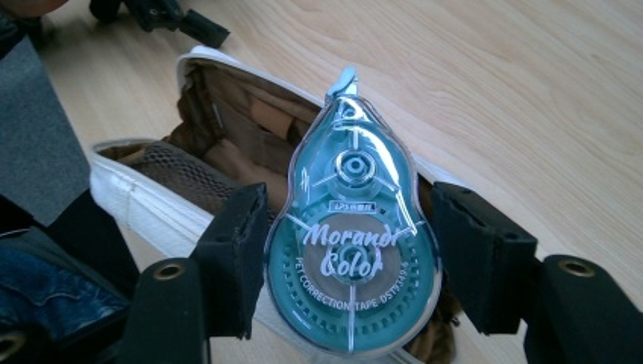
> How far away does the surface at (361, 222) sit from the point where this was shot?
84mm
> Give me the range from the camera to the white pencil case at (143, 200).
166mm
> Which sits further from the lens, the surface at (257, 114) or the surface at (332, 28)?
the surface at (332, 28)
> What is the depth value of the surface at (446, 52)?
308mm
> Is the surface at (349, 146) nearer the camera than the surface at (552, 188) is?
yes
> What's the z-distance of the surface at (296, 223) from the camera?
86mm
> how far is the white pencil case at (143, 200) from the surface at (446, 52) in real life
284mm
